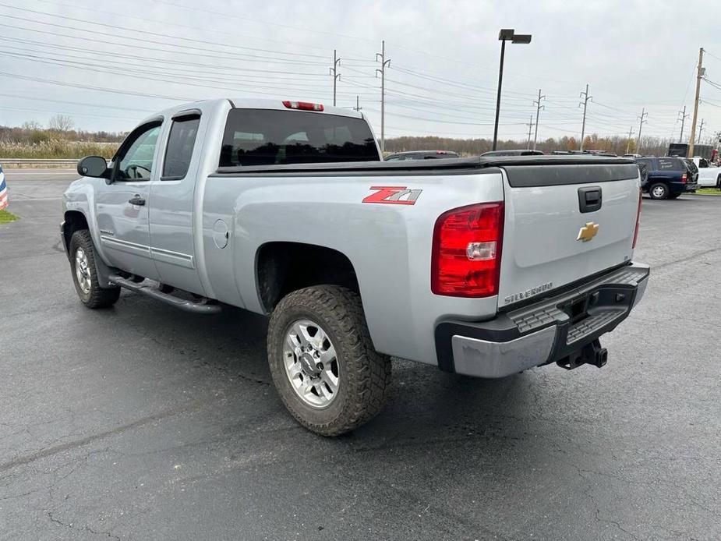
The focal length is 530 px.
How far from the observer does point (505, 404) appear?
363 centimetres

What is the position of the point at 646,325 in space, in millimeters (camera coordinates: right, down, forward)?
(2874, 552, 5375)

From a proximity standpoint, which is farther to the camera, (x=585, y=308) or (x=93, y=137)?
(x=93, y=137)

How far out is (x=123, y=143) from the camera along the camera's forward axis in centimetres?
494

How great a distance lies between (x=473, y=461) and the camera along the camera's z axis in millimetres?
2959

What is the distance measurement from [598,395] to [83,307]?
517 centimetres

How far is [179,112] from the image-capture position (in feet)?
13.6

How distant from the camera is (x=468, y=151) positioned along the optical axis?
51.4m

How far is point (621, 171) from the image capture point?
3334 mm

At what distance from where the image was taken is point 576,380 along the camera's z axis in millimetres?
4043

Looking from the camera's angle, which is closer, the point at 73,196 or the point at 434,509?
the point at 434,509

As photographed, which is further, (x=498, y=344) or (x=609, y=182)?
(x=609, y=182)

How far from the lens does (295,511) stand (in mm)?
2527

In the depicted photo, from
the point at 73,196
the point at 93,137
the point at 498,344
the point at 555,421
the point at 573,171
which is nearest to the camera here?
the point at 498,344

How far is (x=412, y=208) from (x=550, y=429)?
1779 mm

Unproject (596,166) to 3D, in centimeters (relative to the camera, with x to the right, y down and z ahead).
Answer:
(135, -60, 306)

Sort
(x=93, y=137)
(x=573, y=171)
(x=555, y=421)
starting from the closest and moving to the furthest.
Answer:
1. (x=573, y=171)
2. (x=555, y=421)
3. (x=93, y=137)

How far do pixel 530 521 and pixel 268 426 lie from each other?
1.62 meters

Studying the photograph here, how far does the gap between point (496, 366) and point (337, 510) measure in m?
1.01

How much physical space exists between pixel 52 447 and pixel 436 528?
2218mm

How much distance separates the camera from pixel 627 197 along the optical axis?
3.41 metres

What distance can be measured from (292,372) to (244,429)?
450 millimetres

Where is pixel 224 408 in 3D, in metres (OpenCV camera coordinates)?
(-0.90, 0.92, 3.54)
